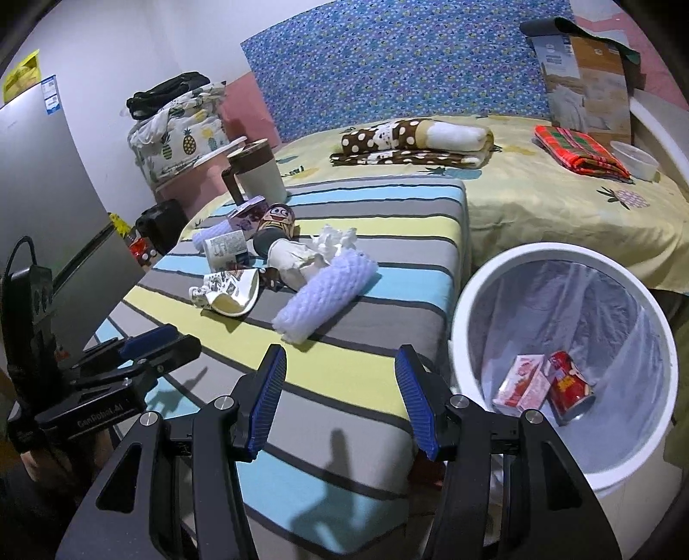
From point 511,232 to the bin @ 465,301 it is 14.9 inches.
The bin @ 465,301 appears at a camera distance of 7.9 inches.
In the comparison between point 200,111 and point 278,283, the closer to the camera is point 278,283.
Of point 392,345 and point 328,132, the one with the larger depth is point 328,132.
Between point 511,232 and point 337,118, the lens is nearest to point 511,232.
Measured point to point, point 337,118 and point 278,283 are 55.3 inches apart.
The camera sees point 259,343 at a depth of 9.5 inches.
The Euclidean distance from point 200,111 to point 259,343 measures 51.6 inches.
